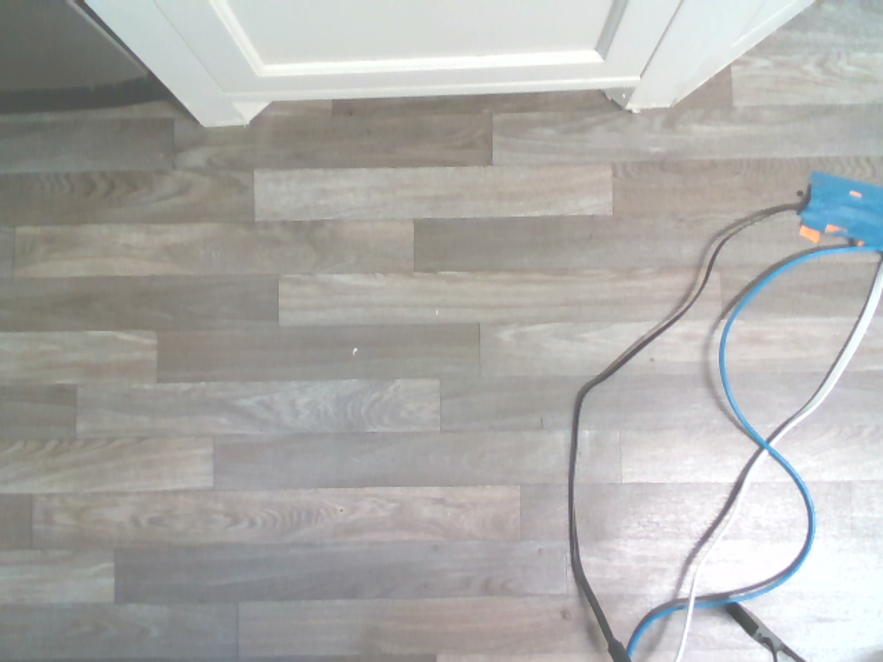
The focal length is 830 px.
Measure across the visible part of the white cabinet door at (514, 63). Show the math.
True size ≈ 65.5 cm
Edges: (144, 63), (729, 63)
Apparent size = 729 - 144 = 585 px
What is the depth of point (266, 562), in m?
1.009
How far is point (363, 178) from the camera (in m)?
1.036
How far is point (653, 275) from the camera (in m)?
1.021
